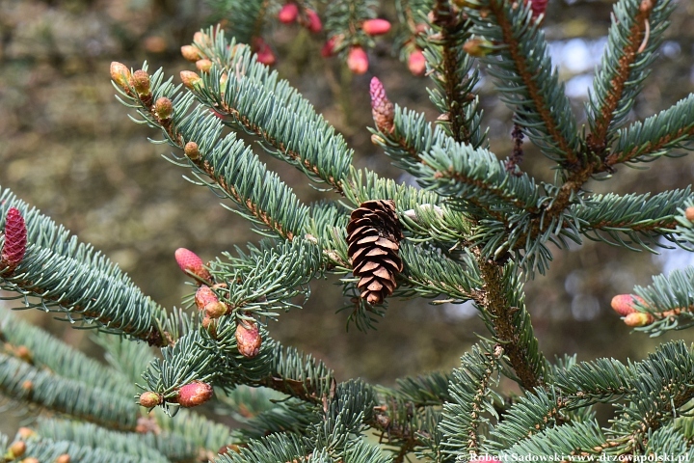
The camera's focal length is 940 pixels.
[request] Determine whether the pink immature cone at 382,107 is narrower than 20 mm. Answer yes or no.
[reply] Yes
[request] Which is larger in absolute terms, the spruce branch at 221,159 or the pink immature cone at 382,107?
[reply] The spruce branch
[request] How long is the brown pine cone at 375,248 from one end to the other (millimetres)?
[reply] 43 mm
